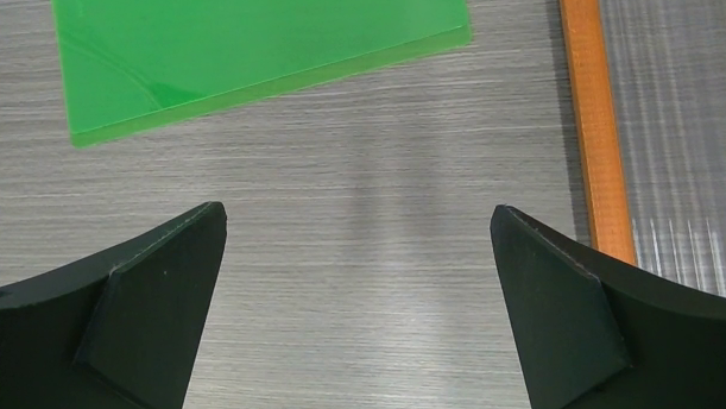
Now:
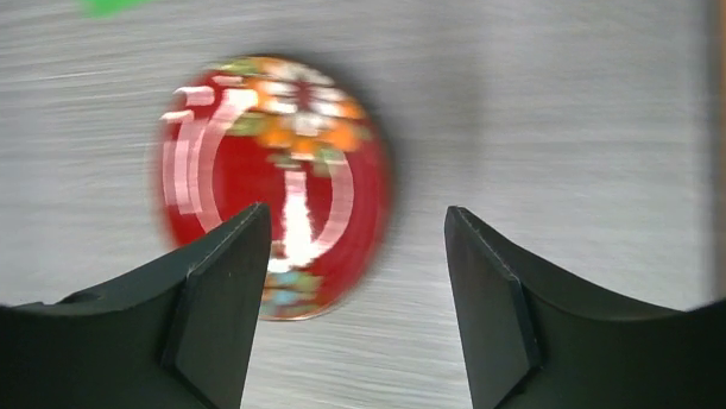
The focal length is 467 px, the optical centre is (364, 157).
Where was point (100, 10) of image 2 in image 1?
[82, 140]
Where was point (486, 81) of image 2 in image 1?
[419, 220]
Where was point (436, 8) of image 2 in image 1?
[380, 161]
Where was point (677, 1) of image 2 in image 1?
[553, 168]
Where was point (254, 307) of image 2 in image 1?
on the gripper
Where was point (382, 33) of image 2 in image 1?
[336, 178]
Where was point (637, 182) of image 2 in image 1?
hidden
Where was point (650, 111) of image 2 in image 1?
hidden
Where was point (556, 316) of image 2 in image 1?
on the gripper
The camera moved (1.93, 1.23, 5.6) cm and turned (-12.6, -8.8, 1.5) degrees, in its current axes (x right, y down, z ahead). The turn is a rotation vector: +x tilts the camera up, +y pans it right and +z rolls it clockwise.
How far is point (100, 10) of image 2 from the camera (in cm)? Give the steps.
In image 1: (82, 140)
Lens distortion: small
Corrected for the turn = (82, 140) rotated by (12.6, 8.8, -1.5) degrees = (164, 46)
Shift in x = 164 - 100 = 64 px
Pixels from centre = 164 - 364 = -200 px
Depth = (focal length * move right - pixels from centre * move ahead) / shift = (467 * 1.93 - (-200) * 5.6) / 64 = (901.31 - (-1120)) / 64 = 2021.31 / 64 = 31.6 cm
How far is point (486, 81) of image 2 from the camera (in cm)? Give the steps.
In image 1: (419, 220)
Lens distortion: small
Corrected for the turn = (419, 220) rotated by (12.6, 8.8, -1.5) degrees = (494, 115)
Shift in y = 115 - 81 = 34 px
Pixels from centre = 115 - 157 = -42 px
Depth = (focal length * move down - pixels from centre * move ahead) / shift = (467 * 1.23 - (-42) * 5.6) / 34 = (574.41 - (-235.2)) / 34 = 809.61 / 34 = 23.8 cm
